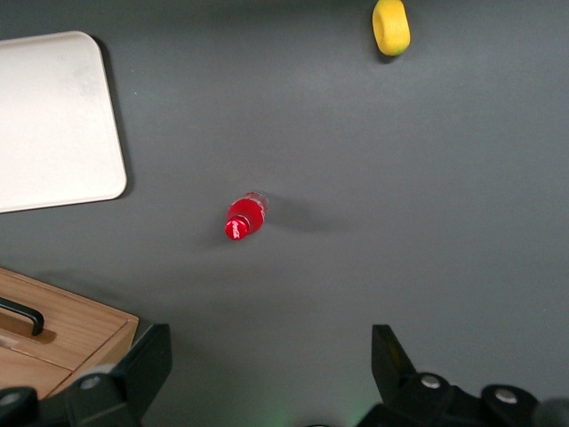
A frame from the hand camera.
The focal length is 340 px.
Please tell me the depth of the spot at pixel (380, 214) as seen from the camera. Answer: Approximately 0.585 m.
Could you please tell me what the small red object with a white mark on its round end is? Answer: A small bottle
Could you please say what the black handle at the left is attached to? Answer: The black handle is on the front of a wooden box or drawer unit.
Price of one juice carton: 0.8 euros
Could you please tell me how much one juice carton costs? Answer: 0.8 euros
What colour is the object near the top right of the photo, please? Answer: Yellow
Quick check: how far is the black handle at (24, 310) from the spot at pixel (291, 49)? Answer: Approximately 0.565 m.
